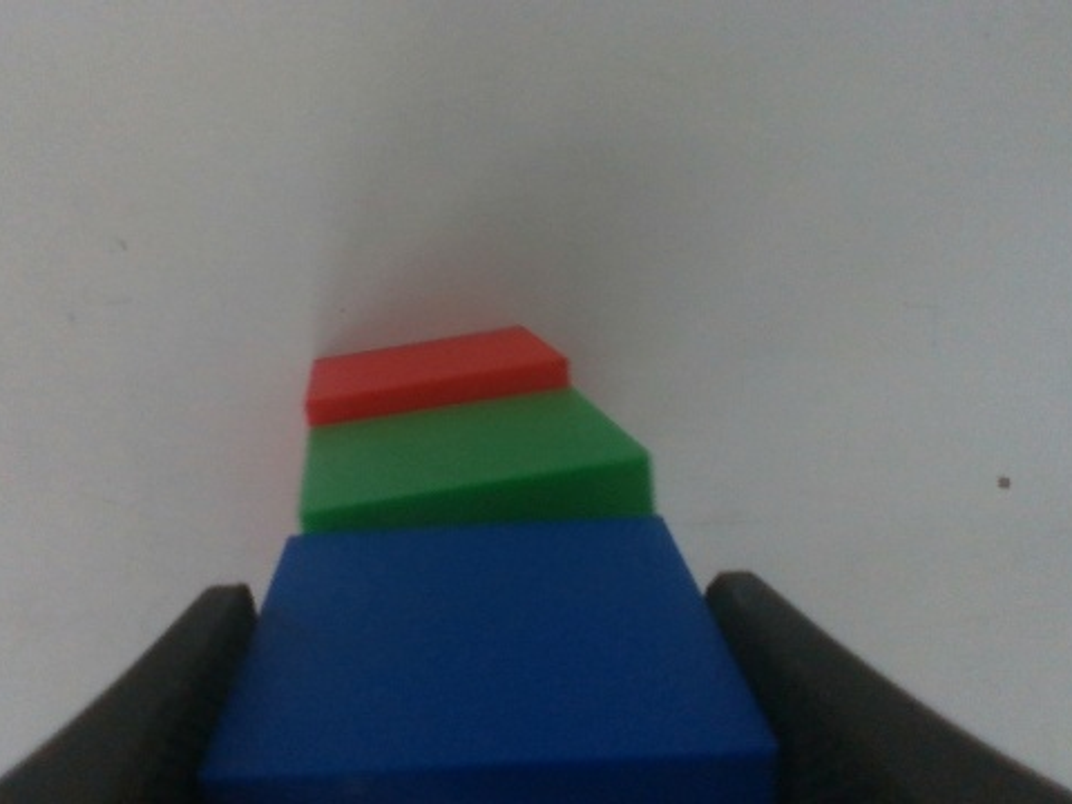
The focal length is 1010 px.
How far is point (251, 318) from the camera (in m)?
0.230
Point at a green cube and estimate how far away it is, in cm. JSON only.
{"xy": [517, 458], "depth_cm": 18.4}
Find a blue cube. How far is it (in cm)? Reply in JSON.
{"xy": [487, 666], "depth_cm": 11.3}
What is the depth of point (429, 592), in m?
0.132
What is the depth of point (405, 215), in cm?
23.1
